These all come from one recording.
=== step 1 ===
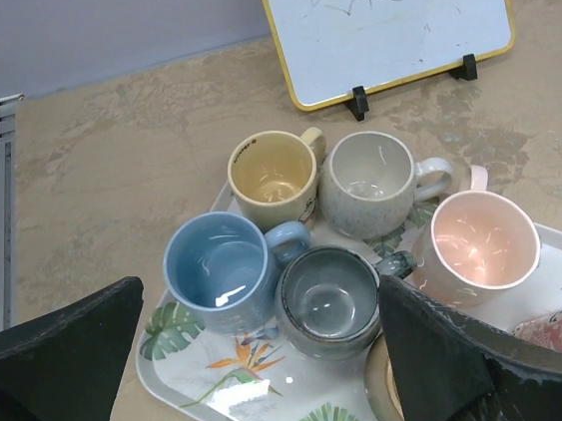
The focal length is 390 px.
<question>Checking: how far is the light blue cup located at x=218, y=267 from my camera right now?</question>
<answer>approximately 0.399 metres</answer>
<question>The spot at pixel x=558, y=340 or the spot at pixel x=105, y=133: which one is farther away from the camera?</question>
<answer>the spot at pixel x=105, y=133</answer>
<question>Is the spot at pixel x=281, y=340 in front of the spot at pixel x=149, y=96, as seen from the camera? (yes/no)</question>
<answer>yes</answer>
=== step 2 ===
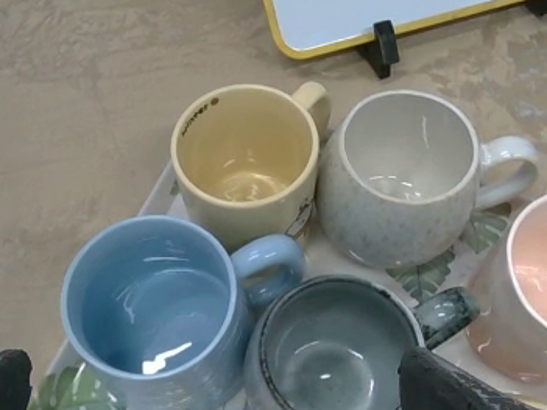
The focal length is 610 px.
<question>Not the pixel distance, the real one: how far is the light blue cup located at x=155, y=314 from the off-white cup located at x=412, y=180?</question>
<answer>approximately 0.182 metres</answer>
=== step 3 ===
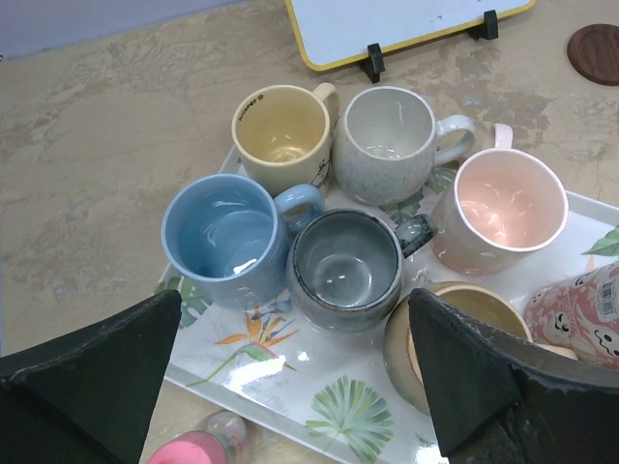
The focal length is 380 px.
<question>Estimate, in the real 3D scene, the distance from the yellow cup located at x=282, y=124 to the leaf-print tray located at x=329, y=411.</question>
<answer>approximately 0.259 metres</answer>
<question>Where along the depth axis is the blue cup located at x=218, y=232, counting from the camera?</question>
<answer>approximately 0.355 metres</answer>
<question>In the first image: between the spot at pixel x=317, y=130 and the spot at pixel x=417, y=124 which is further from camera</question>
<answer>the spot at pixel x=417, y=124</answer>
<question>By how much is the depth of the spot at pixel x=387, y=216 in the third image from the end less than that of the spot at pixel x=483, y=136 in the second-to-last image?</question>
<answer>0.104 metres</answer>
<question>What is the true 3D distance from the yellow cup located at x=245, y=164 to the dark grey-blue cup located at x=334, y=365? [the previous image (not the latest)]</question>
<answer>approximately 0.138 metres</answer>
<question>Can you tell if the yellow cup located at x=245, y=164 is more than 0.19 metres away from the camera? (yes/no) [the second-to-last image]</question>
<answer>yes</answer>
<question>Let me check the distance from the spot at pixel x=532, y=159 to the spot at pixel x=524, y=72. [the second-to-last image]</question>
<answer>approximately 0.156 metres</answer>
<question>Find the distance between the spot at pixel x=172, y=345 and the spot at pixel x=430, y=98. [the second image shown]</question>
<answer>approximately 0.213 metres</answer>
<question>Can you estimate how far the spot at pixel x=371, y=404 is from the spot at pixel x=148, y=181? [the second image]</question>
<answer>approximately 0.219 metres</answer>
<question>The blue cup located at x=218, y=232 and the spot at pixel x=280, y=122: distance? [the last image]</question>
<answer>approximately 0.118 metres</answer>
